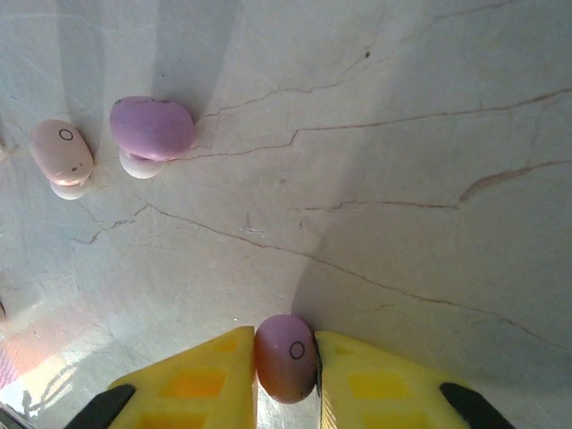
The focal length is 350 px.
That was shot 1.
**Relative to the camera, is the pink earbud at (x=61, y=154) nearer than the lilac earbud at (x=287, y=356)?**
No.

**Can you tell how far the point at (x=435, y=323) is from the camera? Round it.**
7 cm.

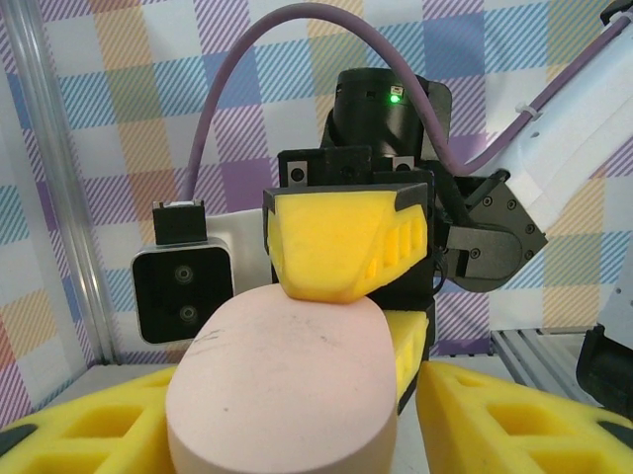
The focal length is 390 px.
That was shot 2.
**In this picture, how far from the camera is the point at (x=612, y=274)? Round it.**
63 cm.

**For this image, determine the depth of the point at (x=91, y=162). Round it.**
70 cm.

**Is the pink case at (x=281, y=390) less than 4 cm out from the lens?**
No.

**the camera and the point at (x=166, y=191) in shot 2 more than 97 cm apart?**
No.

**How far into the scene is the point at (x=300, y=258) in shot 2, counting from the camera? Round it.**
9 cm.

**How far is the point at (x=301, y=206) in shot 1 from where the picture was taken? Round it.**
8 cm.

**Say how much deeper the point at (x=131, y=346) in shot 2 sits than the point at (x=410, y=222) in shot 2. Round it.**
67 cm.

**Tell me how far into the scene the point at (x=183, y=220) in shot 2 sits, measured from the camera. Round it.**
17 cm.

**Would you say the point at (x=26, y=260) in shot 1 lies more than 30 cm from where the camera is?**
No.

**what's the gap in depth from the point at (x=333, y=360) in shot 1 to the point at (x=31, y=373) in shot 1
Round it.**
23 cm.

